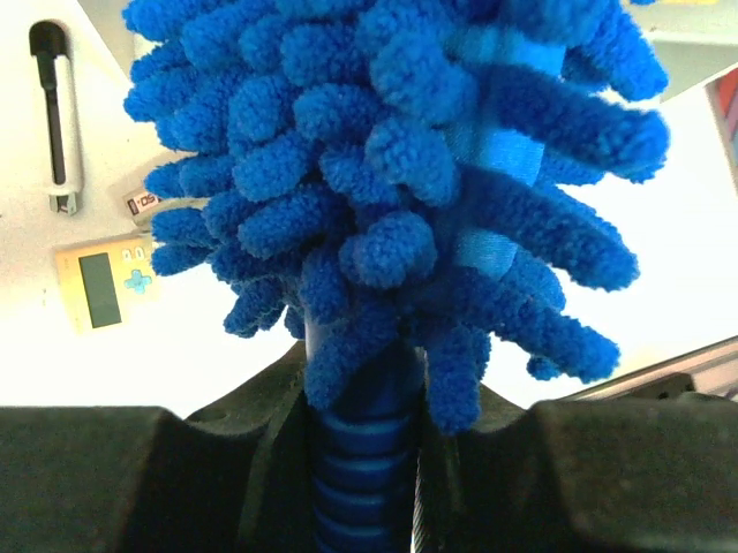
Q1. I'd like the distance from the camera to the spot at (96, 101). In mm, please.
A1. About 393 mm from the camera.

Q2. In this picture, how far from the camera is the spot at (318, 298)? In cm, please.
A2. It's 7 cm away.

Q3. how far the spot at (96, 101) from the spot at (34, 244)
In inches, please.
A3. My estimate is 5 in.

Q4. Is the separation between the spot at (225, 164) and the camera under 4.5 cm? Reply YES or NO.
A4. NO

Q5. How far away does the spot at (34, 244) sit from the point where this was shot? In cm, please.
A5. Looks like 37 cm.

